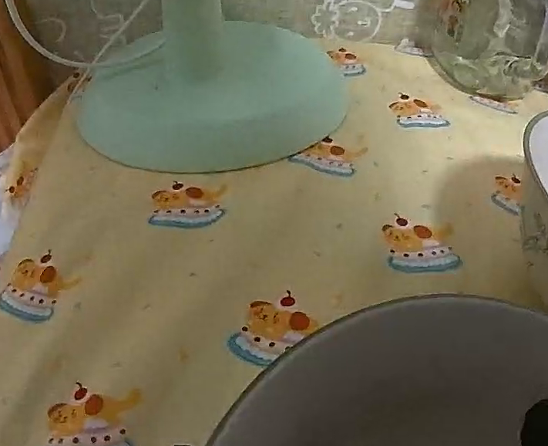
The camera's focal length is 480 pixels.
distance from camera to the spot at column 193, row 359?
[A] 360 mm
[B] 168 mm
B
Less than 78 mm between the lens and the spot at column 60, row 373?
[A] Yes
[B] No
B
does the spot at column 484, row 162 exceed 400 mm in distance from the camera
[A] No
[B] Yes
A
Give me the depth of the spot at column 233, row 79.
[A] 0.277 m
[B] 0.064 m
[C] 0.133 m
A
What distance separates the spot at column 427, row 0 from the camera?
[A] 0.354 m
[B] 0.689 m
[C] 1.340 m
A
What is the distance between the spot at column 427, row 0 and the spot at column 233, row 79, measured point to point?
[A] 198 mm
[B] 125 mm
A
